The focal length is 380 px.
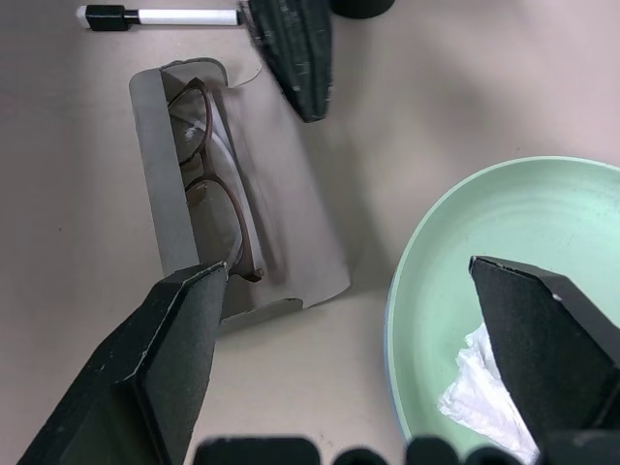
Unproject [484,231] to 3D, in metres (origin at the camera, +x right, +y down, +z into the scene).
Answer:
(0.084, -0.001, 0.177)

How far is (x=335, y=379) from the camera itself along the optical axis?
0.483 ft

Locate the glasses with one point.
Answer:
(208,174)

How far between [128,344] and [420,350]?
0.384ft

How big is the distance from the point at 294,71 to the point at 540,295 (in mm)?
92

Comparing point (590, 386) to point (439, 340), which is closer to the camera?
point (590, 386)

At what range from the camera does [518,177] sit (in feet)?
0.564

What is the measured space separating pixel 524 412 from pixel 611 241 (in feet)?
0.480

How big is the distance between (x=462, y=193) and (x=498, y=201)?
0.089 ft

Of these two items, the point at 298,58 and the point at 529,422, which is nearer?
the point at 529,422

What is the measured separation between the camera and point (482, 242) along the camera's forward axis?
6.94 inches

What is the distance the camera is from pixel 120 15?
0.190 metres

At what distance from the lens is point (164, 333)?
6.4 cm

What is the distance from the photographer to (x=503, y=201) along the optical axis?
0.176 meters

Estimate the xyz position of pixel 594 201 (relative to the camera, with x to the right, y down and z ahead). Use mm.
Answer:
(136, -15, 176)

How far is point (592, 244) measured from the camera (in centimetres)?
17.9

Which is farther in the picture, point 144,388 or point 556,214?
point 556,214

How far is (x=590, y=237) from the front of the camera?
0.589 feet
